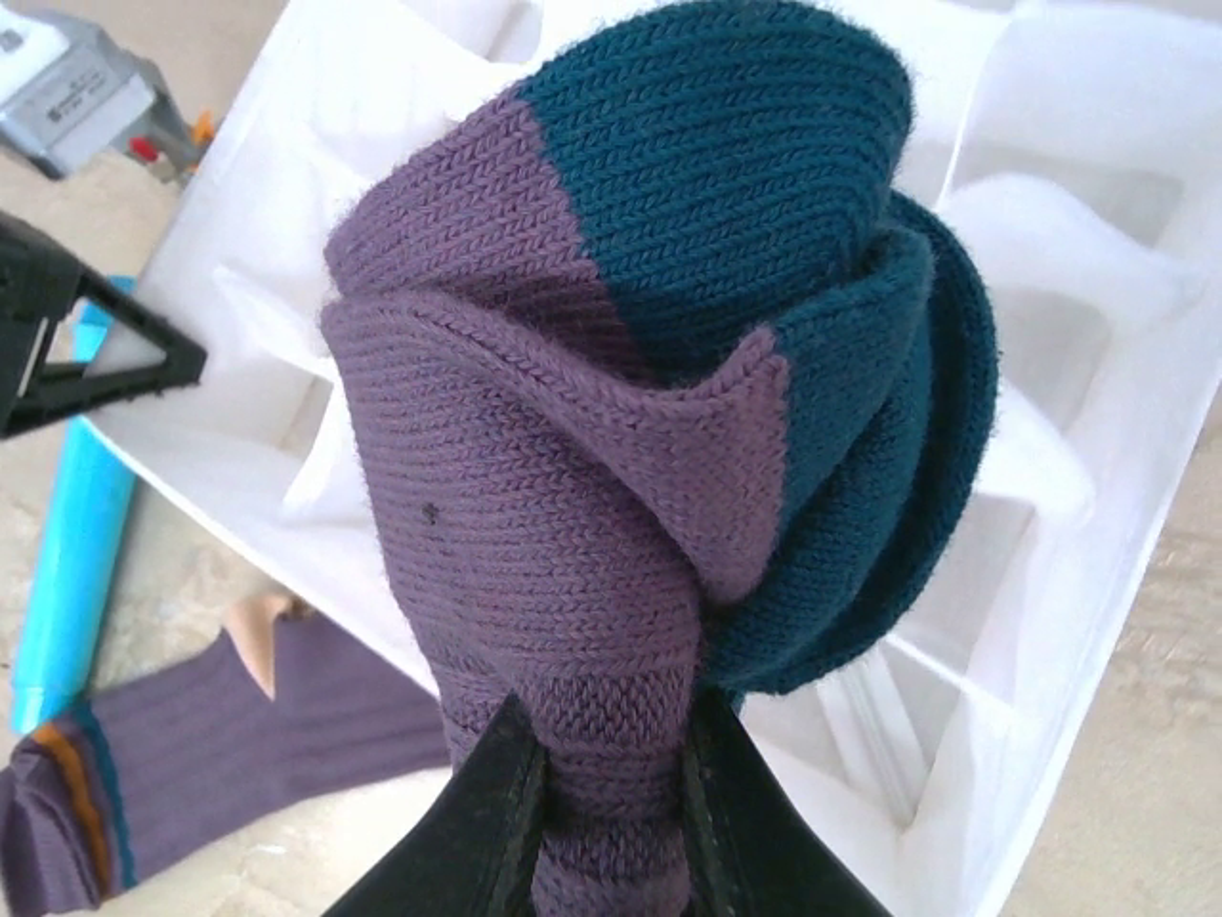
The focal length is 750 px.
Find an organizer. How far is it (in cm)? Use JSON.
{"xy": [1066, 144], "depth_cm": 28.1}
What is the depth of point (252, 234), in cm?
28.6
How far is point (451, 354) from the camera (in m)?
0.07
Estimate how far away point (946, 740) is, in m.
0.27
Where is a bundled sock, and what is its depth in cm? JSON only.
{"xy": [669, 367], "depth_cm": 7.0}
